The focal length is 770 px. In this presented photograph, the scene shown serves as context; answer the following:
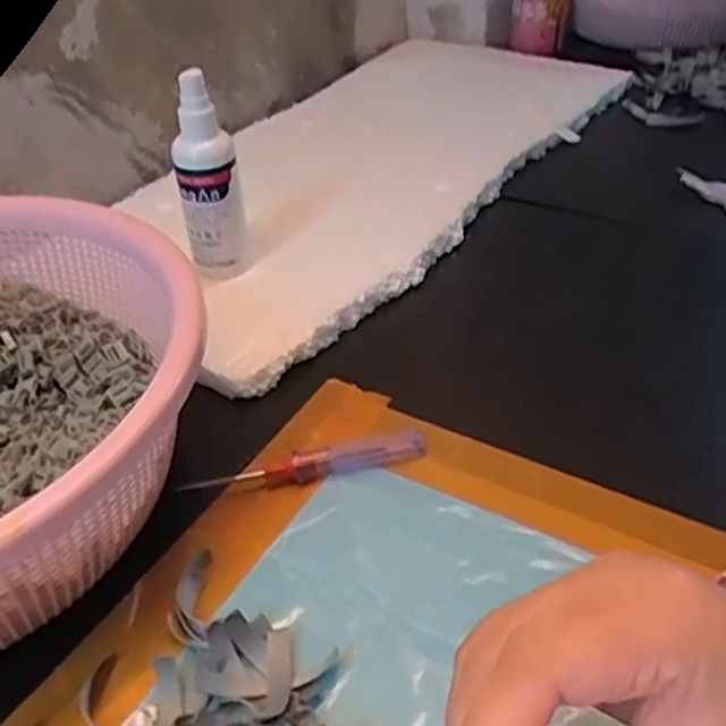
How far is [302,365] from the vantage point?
0.469 metres

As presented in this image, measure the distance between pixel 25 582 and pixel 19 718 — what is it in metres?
0.062

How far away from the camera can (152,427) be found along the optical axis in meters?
0.288

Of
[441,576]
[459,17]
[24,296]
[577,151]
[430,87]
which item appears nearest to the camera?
[441,576]

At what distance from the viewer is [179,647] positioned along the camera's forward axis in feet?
1.046

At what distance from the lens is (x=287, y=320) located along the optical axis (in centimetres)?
46.6

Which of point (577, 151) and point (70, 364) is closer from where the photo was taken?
point (70, 364)

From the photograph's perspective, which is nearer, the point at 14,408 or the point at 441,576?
the point at 441,576

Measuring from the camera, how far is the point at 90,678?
12.31 inches

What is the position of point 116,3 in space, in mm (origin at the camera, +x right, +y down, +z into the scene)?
(-175, -254, 548)

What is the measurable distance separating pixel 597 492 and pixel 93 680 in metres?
0.244

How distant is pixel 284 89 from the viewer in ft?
2.371

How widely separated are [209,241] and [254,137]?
0.215m

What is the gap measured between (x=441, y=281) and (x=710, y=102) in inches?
12.10

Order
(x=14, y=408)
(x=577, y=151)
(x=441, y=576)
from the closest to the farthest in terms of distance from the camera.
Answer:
(x=441, y=576) < (x=14, y=408) < (x=577, y=151)

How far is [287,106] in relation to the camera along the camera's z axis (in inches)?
28.64

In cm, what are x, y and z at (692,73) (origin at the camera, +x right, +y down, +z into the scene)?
(28.6, -25.1, 67.1)

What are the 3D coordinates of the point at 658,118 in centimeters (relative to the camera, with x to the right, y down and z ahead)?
(24.6, -20.4, 64.5)

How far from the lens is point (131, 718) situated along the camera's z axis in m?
0.300

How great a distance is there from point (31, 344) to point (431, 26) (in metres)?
0.587

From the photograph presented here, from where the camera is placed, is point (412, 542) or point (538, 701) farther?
point (412, 542)

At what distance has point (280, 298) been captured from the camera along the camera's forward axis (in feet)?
1.585

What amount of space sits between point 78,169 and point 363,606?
0.391 m
